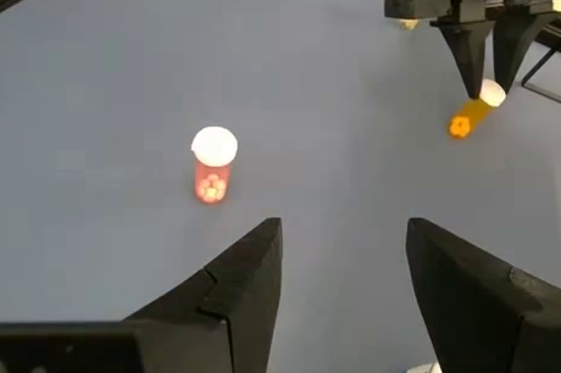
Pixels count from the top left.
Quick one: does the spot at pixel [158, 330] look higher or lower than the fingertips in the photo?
lower
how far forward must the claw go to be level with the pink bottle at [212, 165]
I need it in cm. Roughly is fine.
14cm
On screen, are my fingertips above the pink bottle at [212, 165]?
no
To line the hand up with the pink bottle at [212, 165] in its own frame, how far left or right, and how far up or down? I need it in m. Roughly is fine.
0.08m left, then 0.03m down
